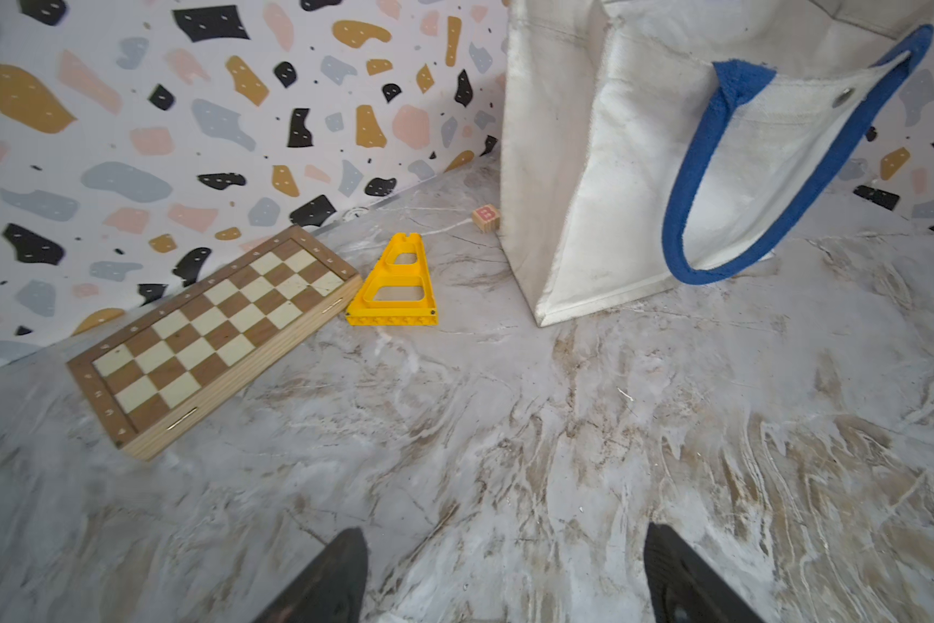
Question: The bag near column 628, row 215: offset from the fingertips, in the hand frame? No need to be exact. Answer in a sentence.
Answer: Relative to the gripper's fingertips, the bag near column 628, row 215 is positioned 4 inches to the right, 1 inch up and 10 inches forward.

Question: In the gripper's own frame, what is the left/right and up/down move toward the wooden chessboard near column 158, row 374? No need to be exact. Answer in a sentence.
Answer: To center the wooden chessboard near column 158, row 374 on the tool axis, the gripper moves 12 inches to the left and 3 inches down.

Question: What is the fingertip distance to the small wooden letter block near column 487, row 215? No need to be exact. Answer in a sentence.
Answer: The small wooden letter block near column 487, row 215 is located 17 inches from the end effector's fingertips.

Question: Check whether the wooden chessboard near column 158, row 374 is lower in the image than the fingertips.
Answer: No.

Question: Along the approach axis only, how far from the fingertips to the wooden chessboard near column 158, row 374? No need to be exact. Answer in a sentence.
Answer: In the gripper's forward direction, the gap from the tips to the wooden chessboard near column 158, row 374 measures 8 inches.

